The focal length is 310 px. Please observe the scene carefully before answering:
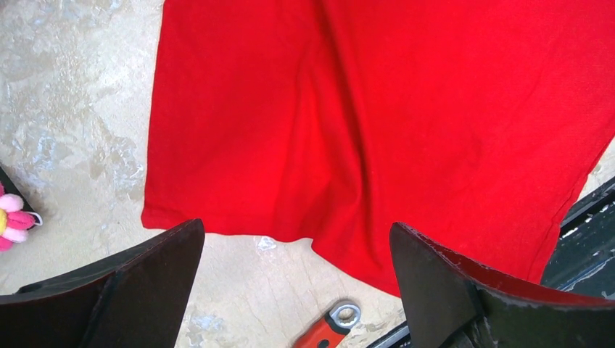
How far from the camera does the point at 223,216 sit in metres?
0.29

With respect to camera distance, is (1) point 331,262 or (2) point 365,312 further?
(2) point 365,312

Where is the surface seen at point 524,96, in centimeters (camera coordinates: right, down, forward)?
(20.4, -7.6, 29.6)

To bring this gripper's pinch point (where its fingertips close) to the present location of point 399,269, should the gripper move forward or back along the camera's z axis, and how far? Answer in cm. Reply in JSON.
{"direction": "back", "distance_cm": 1.9}

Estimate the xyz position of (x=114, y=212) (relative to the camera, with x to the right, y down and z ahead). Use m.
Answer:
(-0.177, 0.033, 0.279)

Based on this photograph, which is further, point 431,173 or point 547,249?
point 547,249

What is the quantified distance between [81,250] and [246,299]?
0.16 meters

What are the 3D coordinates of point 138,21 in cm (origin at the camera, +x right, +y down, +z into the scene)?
(-13.4, -11.9, 24.0)

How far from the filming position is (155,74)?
0.827 ft

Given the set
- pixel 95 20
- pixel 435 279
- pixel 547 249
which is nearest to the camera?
pixel 435 279

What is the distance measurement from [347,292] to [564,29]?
0.33 m

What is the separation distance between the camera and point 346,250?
310 millimetres

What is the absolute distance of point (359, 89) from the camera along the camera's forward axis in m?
0.27

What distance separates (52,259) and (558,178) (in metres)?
0.51

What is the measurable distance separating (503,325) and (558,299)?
0.01 metres

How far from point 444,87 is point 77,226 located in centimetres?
35.5

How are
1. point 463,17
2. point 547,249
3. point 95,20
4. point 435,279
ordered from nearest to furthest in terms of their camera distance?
point 435,279 → point 95,20 → point 463,17 → point 547,249

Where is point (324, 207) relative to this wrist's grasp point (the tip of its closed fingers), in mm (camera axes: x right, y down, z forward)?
(20, 6, 151)

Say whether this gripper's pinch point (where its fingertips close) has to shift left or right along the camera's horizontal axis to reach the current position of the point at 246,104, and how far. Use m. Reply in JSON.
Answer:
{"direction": "left", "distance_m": 0.048}

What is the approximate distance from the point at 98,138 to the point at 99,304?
23.3cm

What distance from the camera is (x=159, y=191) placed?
0.912 ft

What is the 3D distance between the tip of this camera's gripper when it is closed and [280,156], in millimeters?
142

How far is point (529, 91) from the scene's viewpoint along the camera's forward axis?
0.29m

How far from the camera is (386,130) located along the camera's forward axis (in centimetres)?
28.7

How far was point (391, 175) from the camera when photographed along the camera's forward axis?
0.30m

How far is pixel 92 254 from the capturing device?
28.8 centimetres

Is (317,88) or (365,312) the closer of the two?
(317,88)
